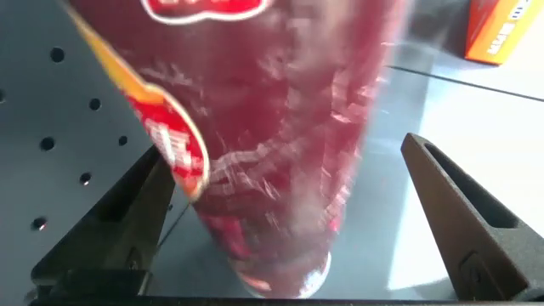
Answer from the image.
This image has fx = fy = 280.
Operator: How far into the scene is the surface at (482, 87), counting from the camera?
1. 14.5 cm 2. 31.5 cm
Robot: 2.
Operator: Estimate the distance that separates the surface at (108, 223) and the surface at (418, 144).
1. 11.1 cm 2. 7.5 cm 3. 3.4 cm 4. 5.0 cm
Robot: 1.
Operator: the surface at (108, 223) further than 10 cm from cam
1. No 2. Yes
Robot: 1.
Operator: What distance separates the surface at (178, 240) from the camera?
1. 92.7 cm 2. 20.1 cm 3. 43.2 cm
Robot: 2.
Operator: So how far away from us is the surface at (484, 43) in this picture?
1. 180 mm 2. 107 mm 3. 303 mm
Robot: 3.
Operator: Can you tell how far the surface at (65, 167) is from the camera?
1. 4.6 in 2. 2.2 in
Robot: 1.
